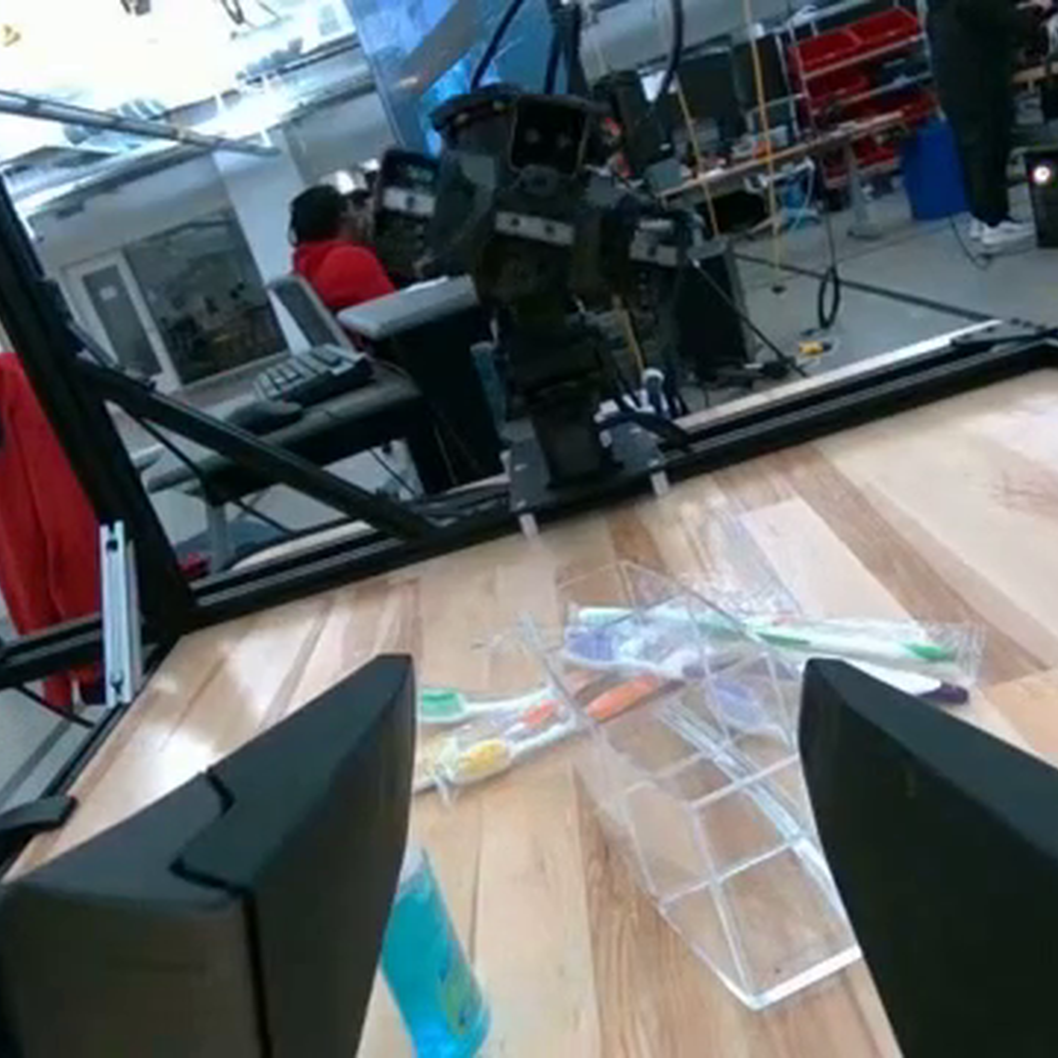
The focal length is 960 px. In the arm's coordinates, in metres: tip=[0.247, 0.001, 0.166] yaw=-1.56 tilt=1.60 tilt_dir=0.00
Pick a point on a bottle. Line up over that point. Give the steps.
Bottle: pixel (421, 956)
Spot straight below the gripper: below the image
Gap right in the image ~ -0.088 m
Gap up in the image ~ 0.135 m
Image right, in the arm's axes = (cos(yaw), sin(yaw)) = (cos(-1.56), sin(-1.56)) = (0.011, -1.000)
Image up, in the arm's axes = (-sin(yaw), cos(yaw)) = (1.000, 0.011)
Move = gap right * image right + gap up * image up = -0.088 * (0.011, -1.000) + 0.135 * (1.000, 0.011) = (0.134, 0.089) m
Target = tip + move = (0.247, 0.001) + (0.134, 0.089) = (0.381, 0.090) m
Length of the move = sqrt(0.134**2 + 0.089**2) = 0.161 m
Lined up to begin with (within 0.02 m)? 0.161 >= 0.02, so no
